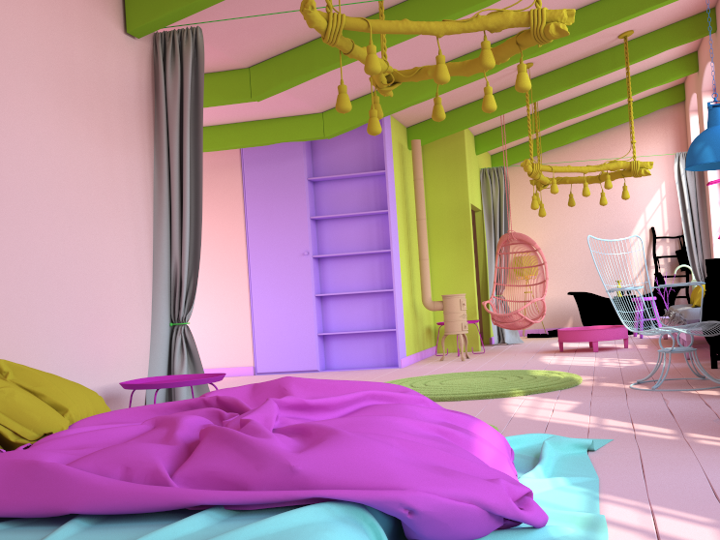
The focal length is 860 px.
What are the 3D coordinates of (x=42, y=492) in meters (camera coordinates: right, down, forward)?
(-0.94, 0.66, 2.60)

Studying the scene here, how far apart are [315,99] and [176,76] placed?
129 inches

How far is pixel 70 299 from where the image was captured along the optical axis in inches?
193

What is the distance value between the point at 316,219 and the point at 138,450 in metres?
7.92

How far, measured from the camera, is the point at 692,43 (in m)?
11.7

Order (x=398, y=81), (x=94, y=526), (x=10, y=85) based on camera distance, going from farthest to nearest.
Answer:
(x=398, y=81) → (x=10, y=85) → (x=94, y=526)

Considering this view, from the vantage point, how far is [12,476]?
2.65 metres

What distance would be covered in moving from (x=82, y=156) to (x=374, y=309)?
572 centimetres

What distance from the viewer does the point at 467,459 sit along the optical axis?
301 cm

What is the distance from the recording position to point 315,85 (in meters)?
8.62

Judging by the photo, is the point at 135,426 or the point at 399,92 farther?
the point at 399,92

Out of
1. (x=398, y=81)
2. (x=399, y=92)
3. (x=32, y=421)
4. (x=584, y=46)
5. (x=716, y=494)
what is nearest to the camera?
(x=716, y=494)

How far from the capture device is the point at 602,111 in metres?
14.4

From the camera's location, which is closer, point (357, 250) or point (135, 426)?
point (135, 426)

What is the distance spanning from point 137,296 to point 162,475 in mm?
3117

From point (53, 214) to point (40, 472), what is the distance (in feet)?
8.09

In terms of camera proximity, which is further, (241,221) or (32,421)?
(241,221)

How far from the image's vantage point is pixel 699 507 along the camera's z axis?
3.04 meters

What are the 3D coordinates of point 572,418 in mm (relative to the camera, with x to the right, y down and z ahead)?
(1336, 935, 5326)

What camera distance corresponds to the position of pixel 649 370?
7863 mm

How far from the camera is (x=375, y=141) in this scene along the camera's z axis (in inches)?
412

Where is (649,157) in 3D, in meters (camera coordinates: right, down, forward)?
(4.98, -1.94, 14.52)

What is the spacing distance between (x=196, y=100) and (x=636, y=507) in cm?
408
